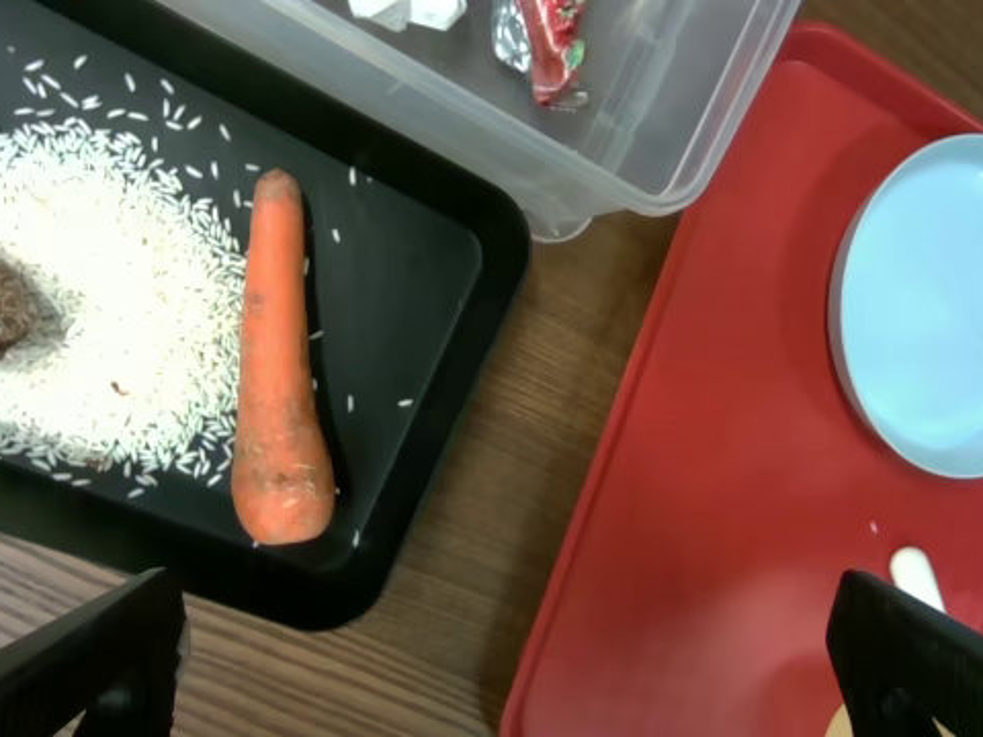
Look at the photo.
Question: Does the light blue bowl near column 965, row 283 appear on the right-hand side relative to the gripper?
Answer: Yep.

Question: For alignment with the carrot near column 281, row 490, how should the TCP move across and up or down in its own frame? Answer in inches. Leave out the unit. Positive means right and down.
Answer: -3.4, 3.0

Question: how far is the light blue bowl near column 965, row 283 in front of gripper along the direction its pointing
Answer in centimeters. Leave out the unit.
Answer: 29.0

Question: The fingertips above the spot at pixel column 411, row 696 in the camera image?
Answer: Yep.

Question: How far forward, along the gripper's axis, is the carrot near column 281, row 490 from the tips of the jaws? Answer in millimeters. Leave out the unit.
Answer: 130

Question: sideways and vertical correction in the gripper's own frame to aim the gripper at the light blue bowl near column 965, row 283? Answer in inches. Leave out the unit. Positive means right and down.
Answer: 10.2, 1.9

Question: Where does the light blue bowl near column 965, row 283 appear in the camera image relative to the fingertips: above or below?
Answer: Above.

